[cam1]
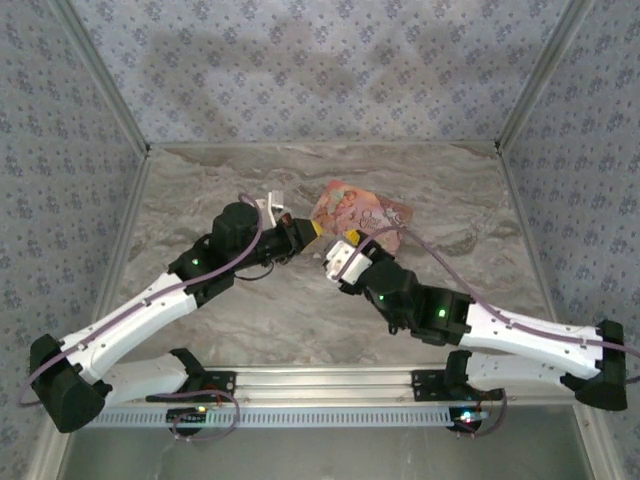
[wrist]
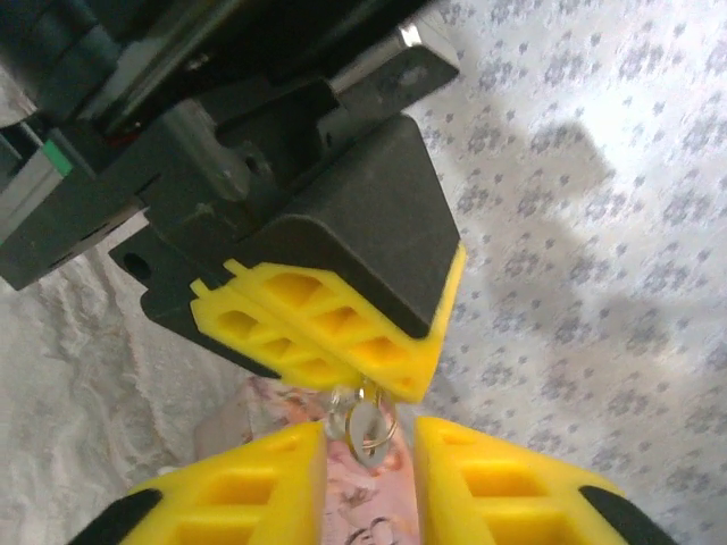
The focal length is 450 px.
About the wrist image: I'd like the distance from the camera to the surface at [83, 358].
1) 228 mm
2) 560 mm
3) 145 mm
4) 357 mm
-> 4) 357 mm
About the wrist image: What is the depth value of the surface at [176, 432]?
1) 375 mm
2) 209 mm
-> 1) 375 mm
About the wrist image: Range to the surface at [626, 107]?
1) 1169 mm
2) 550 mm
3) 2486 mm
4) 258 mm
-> 2) 550 mm
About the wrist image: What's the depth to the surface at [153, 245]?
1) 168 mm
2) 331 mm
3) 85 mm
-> 3) 85 mm
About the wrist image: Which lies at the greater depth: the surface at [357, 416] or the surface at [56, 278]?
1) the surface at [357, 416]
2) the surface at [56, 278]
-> 2) the surface at [56, 278]
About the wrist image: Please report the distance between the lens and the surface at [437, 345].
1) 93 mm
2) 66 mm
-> 1) 93 mm
